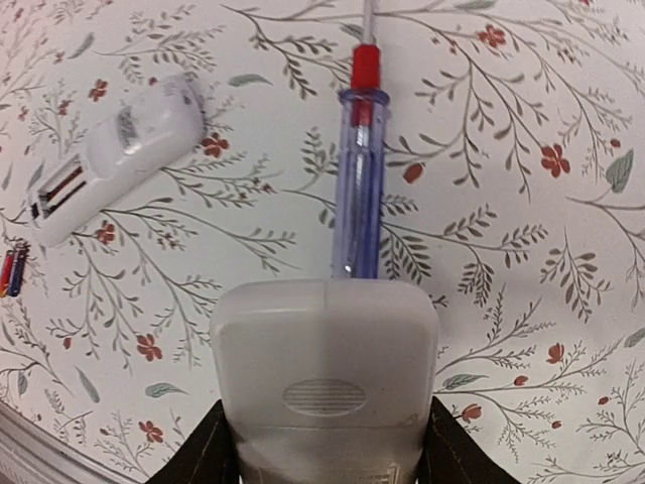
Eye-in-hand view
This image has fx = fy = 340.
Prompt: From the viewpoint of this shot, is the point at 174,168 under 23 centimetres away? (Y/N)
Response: Y.

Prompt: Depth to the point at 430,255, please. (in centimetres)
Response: ~15.9 centimetres.

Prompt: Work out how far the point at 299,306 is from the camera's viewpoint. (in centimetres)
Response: ~6.9 centimetres.

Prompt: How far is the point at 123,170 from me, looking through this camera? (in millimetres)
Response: ~158 millimetres.

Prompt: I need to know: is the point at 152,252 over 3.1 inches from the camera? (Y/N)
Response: Y.

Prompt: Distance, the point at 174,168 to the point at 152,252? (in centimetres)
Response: ~4.8 centimetres.

